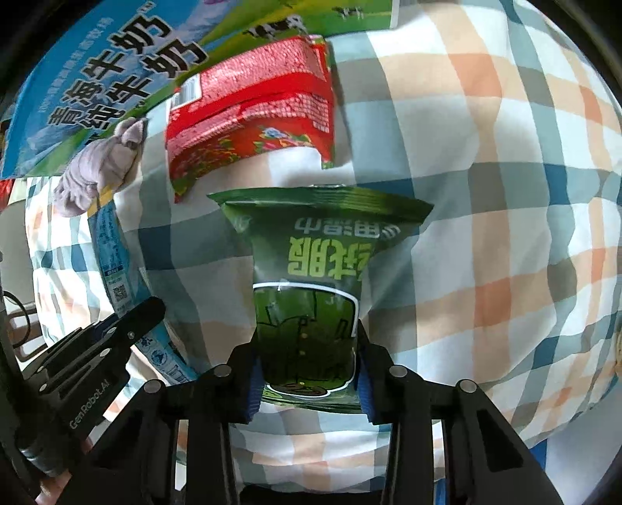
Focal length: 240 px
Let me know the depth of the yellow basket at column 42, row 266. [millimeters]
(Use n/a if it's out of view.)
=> n/a
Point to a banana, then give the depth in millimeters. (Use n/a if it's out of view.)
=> n/a
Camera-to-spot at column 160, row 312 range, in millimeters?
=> Around 146mm.
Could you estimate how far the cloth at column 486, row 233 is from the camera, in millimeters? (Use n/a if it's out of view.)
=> Around 111mm.
